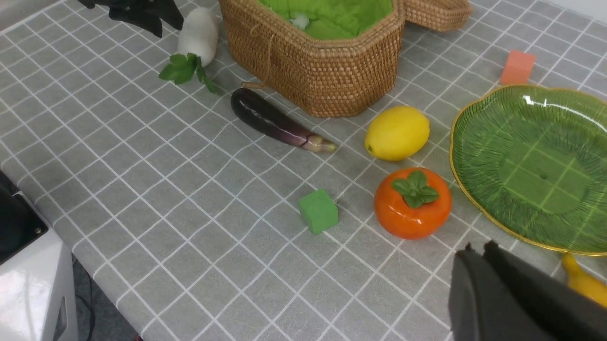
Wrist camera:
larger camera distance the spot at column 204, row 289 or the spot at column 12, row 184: the spot at column 12, row 184
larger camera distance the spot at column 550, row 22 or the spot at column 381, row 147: the spot at column 550, row 22
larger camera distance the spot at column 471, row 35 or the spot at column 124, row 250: the spot at column 471, row 35
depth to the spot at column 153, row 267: 19.7 in
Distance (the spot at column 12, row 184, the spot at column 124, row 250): 8.2 in
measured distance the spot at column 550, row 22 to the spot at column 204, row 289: 27.0 in
